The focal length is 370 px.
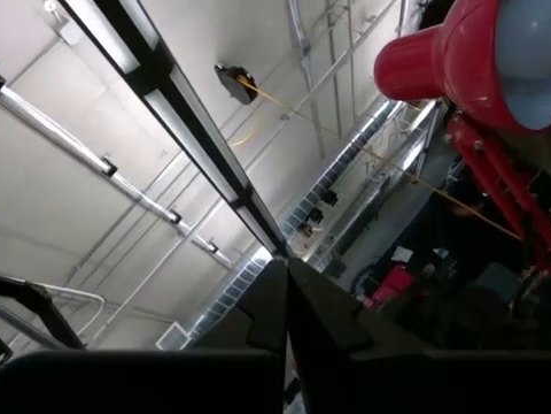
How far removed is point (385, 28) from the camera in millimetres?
4004

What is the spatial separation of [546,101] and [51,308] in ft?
3.344

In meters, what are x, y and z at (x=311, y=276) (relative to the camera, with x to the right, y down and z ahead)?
(0.009, 0.017, 0.090)

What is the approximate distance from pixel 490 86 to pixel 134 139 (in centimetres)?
251.3

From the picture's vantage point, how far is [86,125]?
2149 mm

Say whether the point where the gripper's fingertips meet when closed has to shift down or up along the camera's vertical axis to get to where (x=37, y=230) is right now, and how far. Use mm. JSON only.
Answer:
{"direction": "down", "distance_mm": 134}

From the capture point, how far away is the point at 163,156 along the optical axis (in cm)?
275.6

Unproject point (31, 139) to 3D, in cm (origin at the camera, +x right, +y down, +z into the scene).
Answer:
(-135.3, -37.3, 194.5)

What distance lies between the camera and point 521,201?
0.401 meters

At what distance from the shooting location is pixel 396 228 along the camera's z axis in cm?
505.7

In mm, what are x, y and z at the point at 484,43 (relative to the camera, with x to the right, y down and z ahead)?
(129, -101, 239)

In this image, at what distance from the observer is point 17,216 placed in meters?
2.126

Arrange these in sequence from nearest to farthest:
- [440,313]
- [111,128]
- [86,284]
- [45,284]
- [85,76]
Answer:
[440,313], [85,76], [111,128], [45,284], [86,284]

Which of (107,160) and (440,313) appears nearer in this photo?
(440,313)

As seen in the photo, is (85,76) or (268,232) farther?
(268,232)

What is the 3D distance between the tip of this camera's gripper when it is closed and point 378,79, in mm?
286

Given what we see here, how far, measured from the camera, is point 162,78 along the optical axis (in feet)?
4.582

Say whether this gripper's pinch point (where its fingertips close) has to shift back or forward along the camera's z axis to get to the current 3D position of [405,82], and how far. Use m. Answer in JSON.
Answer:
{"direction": "forward", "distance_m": 0.216}

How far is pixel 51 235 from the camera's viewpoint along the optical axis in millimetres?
2380

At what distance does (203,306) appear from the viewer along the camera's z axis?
4.246 meters

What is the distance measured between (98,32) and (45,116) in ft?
3.279

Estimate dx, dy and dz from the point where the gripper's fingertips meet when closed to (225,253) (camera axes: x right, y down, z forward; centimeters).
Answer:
(-57.3, 50.6, 404.5)

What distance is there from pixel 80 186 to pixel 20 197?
368mm

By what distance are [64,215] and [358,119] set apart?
11.683ft

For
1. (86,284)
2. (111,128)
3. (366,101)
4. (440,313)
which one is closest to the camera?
(440,313)

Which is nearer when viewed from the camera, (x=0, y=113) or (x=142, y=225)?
(x=0, y=113)

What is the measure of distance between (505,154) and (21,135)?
2232mm
